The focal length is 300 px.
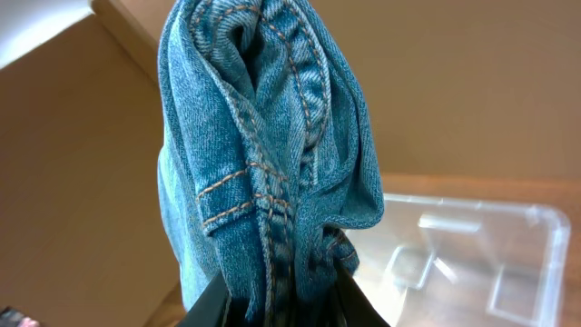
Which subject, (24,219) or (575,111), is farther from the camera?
(24,219)

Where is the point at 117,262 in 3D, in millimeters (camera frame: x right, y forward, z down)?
(-512, 878, 302)

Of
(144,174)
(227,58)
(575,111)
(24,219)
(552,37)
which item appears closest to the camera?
(227,58)

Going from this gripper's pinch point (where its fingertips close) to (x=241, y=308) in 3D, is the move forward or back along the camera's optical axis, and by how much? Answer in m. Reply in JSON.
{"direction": "back", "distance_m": 0.033}

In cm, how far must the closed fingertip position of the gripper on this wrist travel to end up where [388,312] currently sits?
48.4

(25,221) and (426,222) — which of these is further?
(25,221)

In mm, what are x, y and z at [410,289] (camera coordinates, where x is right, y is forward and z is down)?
(209, 496, 215)

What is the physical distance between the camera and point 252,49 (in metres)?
0.082

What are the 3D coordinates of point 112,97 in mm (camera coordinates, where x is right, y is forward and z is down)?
(-528, 879, -195)

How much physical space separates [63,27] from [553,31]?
42.76 inches

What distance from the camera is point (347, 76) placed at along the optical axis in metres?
0.082

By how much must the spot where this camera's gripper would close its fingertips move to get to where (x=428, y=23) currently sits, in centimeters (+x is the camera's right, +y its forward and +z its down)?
(19.9, 31.6, -23.0)

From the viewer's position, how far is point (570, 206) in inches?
17.48

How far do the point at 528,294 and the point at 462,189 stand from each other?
0.224m

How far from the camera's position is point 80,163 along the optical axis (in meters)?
0.828

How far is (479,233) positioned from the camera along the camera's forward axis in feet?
1.375

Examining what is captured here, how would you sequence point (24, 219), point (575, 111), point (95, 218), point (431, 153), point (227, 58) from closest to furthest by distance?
point (227, 58)
point (575, 111)
point (431, 153)
point (24, 219)
point (95, 218)

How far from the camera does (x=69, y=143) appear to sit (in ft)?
2.667

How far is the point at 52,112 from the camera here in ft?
2.595

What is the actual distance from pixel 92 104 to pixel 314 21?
0.969 meters

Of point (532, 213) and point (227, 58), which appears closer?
point (227, 58)

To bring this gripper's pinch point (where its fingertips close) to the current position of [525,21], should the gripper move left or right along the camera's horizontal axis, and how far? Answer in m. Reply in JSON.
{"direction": "right", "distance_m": 0.282}

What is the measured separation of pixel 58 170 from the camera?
79.7 centimetres

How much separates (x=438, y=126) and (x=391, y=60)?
0.516 ft

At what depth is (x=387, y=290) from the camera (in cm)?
52.1

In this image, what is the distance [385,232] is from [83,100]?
0.876 m

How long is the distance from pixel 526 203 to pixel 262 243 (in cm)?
58.3
